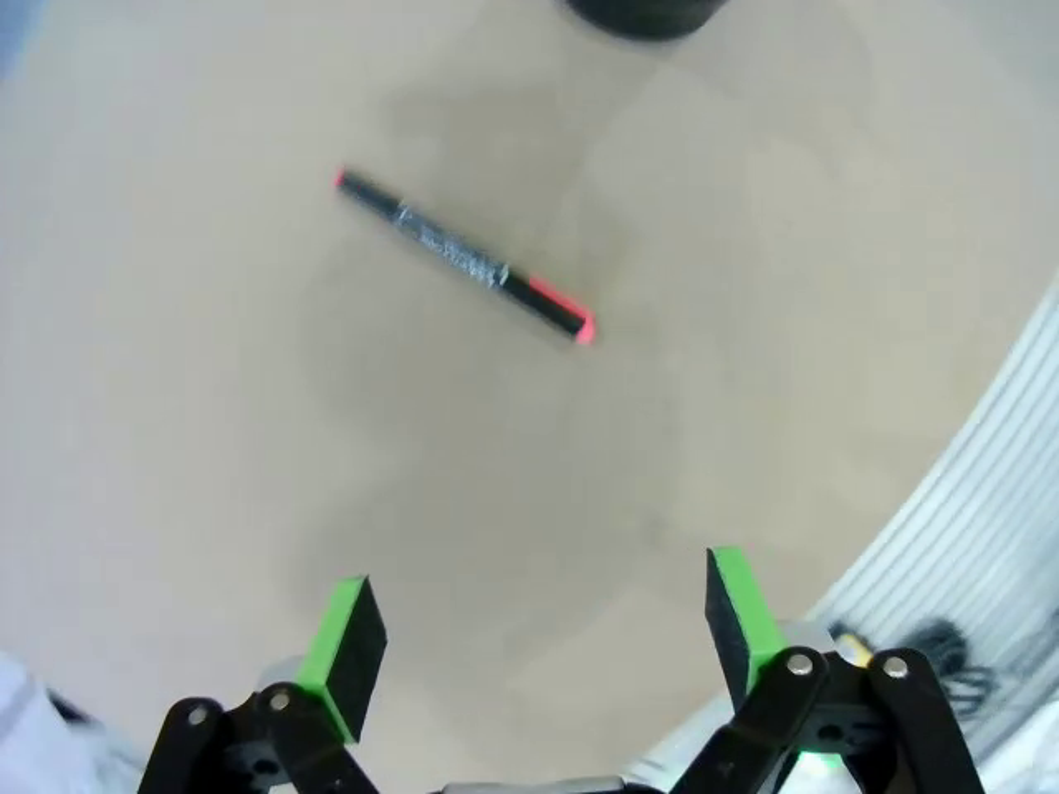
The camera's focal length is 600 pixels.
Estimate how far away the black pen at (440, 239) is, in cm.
27.2
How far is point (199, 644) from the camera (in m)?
0.341
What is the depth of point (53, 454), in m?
0.284
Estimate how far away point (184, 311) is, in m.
0.263
